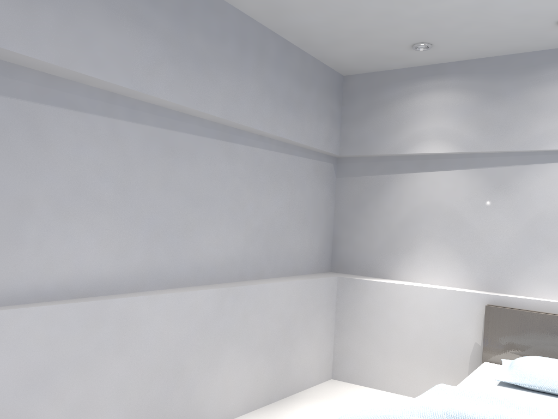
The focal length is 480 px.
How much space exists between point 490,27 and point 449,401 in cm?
241

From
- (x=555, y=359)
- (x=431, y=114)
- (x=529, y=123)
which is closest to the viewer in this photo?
(x=555, y=359)

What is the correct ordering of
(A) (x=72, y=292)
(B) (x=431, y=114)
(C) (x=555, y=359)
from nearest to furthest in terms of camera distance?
(A) (x=72, y=292) < (C) (x=555, y=359) < (B) (x=431, y=114)

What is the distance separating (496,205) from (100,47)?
3054 mm

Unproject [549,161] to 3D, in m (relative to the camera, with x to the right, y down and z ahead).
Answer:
(2.01, -0.36, 3.61)

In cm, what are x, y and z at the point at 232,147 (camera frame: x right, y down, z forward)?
(-33, -44, 342)

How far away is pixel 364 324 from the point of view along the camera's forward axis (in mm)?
4126

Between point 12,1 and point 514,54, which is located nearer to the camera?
point 12,1

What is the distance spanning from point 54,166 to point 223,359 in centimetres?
163

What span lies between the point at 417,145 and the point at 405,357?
1761 millimetres

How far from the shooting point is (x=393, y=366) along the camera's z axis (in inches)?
157

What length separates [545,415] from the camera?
2.40m

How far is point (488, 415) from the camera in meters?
2.12

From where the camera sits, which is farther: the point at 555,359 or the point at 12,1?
the point at 555,359

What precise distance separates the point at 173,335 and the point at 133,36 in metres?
1.68

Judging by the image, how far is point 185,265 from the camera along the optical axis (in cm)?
309

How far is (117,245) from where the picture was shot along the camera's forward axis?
267 centimetres

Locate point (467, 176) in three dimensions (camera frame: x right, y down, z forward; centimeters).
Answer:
(154, -27, 394)

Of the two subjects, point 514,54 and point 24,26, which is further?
point 514,54

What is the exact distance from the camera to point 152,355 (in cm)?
274

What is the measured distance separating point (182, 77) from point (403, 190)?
2.27 m

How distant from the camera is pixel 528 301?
3537mm

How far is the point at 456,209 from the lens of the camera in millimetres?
3973
